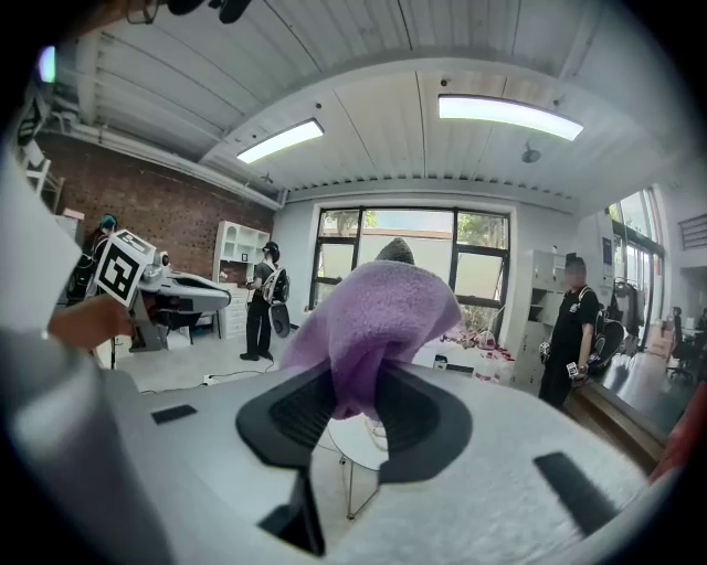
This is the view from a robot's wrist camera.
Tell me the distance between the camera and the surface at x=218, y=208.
approx. 2.4 meters

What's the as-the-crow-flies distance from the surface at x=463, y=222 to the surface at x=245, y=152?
approx. 3.4 meters

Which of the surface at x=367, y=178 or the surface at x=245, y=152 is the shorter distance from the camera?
the surface at x=245, y=152

